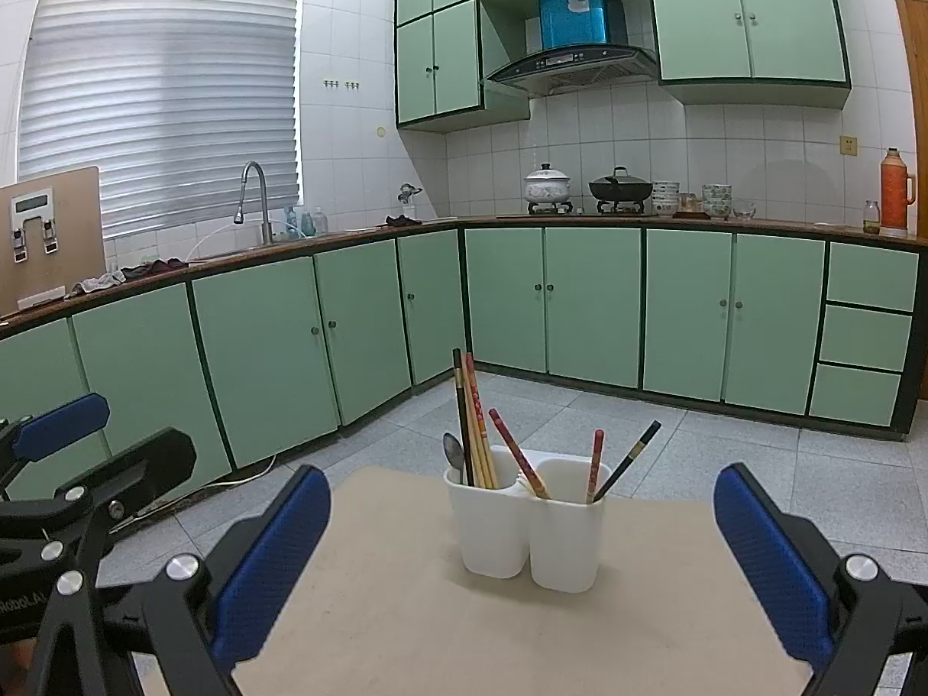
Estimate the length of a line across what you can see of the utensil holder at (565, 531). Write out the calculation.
Actual span ~ 6.5 cm
Edges: (529, 522), (602, 526)
Span in the image = sqrt((602 - 529)**2 + (526 - 522)**2) = 73 px
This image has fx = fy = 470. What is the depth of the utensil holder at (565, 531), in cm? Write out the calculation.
Distance from the camera = focal length * actual span / span in the image = 470 * 6.5 / 73 = 41.8 cm
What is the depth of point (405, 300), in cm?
202.1
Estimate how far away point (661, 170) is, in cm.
216.2
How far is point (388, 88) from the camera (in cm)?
233.9
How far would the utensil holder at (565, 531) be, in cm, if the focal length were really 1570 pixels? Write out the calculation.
Distance from the camera = focal length * actual span / span in the image = 1570 * 6.5 / 73 = 139.8 cm
